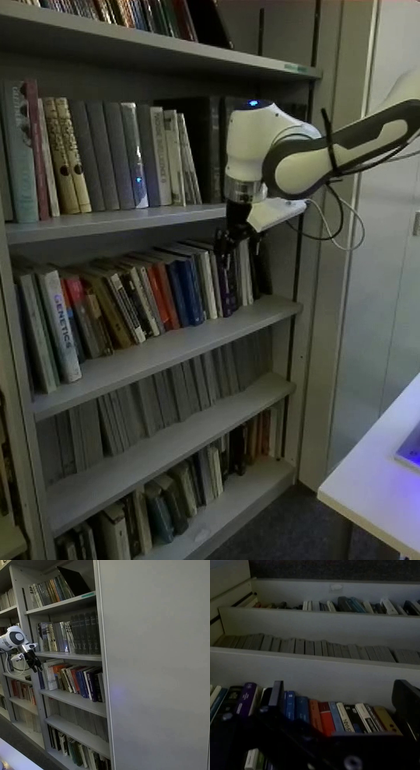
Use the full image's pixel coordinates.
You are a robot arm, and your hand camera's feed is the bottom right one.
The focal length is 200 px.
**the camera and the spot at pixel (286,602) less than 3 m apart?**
Yes

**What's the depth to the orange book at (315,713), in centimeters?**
It's about 60.8 cm away.

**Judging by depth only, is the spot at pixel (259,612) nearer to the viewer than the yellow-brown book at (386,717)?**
No

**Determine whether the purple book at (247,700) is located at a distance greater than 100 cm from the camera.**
No

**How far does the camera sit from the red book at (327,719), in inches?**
Roughly 23.4 in from the viewpoint.

